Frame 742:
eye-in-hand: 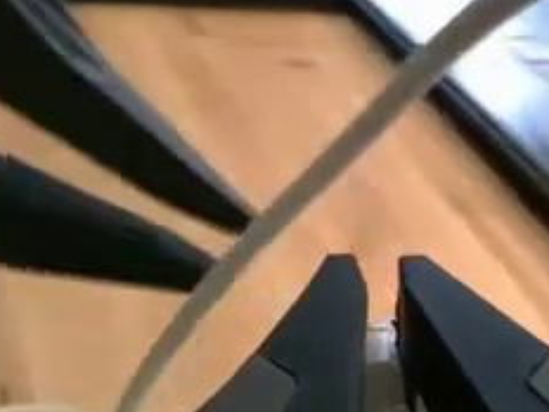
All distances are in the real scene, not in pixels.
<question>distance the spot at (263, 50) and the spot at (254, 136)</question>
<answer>~11.2 cm</answer>
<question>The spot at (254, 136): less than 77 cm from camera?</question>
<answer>yes</answer>
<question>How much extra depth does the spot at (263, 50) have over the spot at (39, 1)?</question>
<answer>~41.2 cm</answer>
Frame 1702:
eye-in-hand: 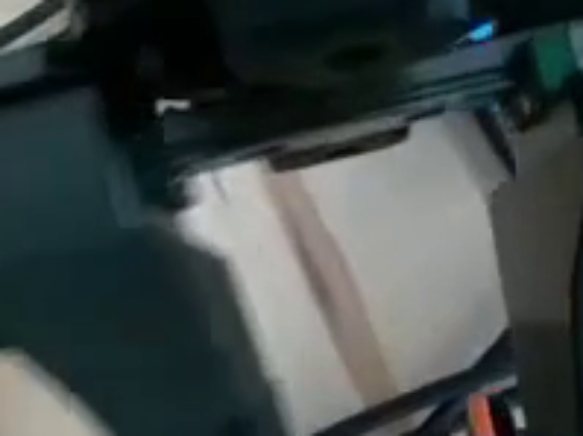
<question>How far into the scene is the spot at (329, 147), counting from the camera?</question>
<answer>~13.3 cm</answer>
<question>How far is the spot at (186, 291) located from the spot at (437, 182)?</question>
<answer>~13.6 cm</answer>
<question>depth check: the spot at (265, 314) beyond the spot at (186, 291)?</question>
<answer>yes</answer>
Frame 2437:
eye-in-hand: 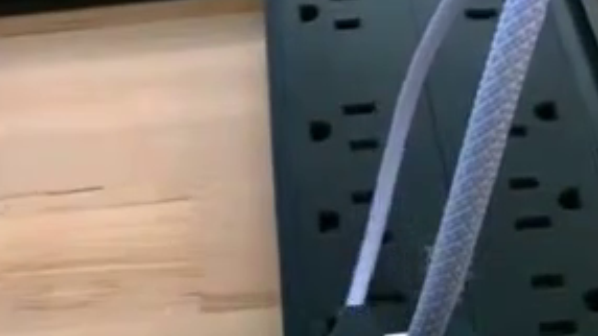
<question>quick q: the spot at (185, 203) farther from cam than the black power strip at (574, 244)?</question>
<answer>yes</answer>
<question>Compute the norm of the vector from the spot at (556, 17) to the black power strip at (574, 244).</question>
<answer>~9.4 cm</answer>
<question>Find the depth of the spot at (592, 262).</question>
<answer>~17.9 cm</answer>
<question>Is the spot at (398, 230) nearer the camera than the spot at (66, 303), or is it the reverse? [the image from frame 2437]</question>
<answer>the spot at (398, 230)</answer>
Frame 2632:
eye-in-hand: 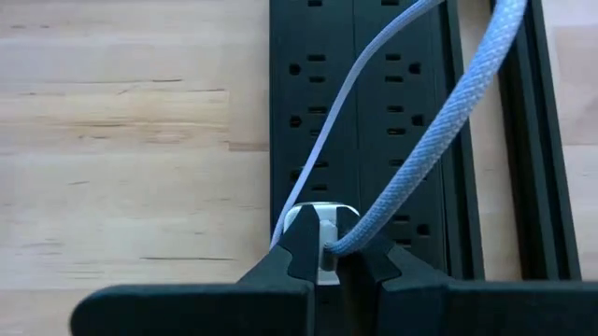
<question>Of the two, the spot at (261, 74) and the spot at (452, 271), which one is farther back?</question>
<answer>the spot at (261, 74)</answer>
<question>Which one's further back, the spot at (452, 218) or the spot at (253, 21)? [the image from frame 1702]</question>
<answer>the spot at (452, 218)</answer>
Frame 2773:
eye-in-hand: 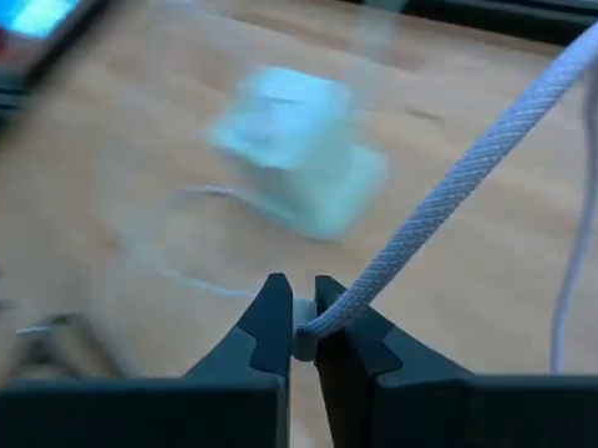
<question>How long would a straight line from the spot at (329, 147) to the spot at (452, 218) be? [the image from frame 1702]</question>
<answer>~9.5 cm</answer>
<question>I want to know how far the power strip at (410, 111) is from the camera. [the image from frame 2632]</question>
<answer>~16.9 cm</answer>
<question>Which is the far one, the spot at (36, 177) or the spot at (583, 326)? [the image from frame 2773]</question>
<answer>the spot at (36, 177)</answer>
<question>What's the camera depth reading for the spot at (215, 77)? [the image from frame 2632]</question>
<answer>~21.1 cm</answer>
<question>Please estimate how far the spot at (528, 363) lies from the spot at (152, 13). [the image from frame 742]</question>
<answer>~52.8 cm</answer>
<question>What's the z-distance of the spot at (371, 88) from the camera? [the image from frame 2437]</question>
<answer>~20.9 cm</answer>
